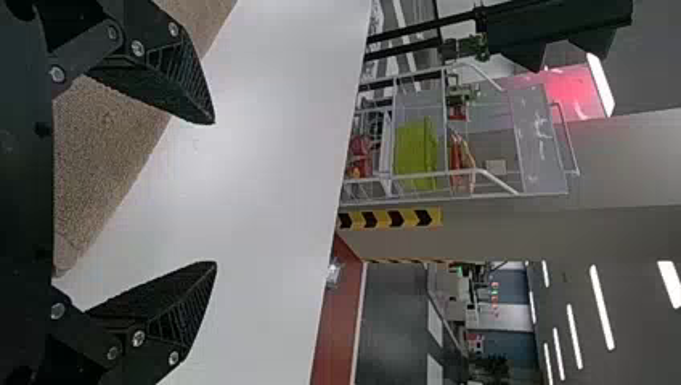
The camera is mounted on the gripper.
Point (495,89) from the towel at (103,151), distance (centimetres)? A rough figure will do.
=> 228 centimetres
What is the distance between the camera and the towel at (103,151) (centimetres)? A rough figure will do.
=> 24 centimetres
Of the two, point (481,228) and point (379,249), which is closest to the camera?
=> Point (481,228)
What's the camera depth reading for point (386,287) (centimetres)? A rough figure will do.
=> 409 centimetres
